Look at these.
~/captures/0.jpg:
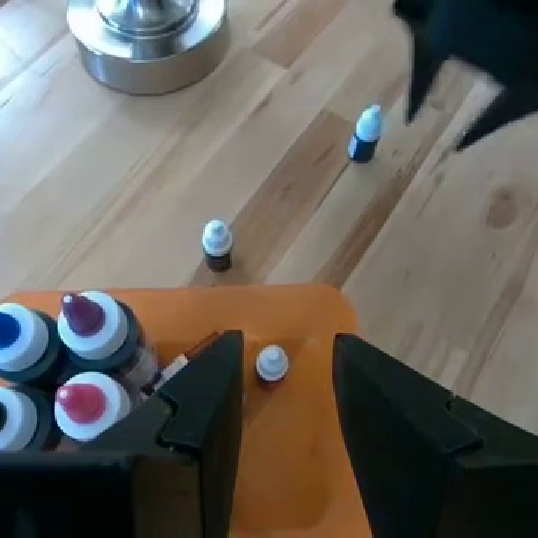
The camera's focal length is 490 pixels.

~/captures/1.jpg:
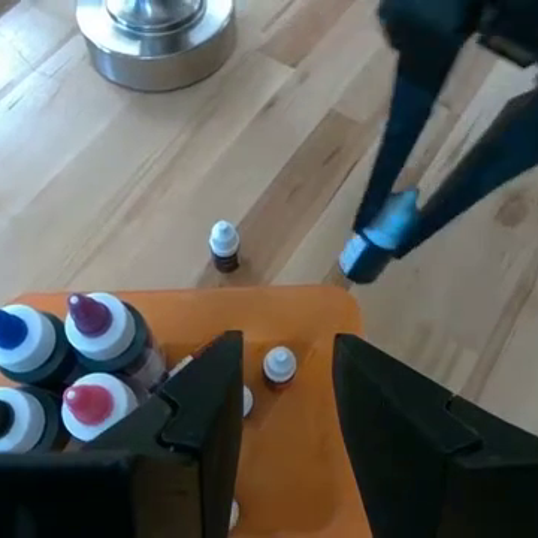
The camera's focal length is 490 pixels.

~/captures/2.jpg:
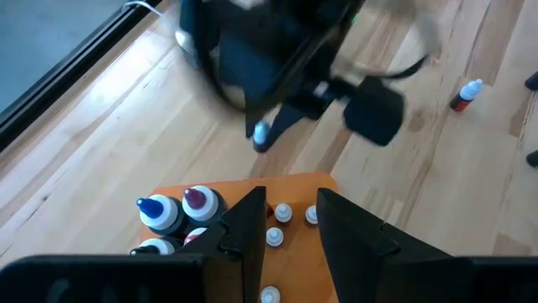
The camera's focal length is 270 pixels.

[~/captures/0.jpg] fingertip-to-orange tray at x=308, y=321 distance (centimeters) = 21
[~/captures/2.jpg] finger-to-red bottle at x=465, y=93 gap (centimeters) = 34
